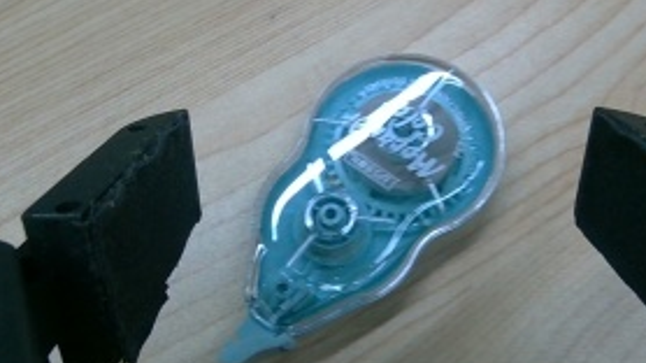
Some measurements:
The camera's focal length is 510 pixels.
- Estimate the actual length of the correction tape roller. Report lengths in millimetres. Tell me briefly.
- The longest measurement of the correction tape roller is around 78 mm.
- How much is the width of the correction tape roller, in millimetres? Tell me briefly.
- A gripper closing on the correction tape roller needs an opening of about 38 mm.
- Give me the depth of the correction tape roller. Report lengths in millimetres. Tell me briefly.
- The depth of the correction tape roller is 122 mm.
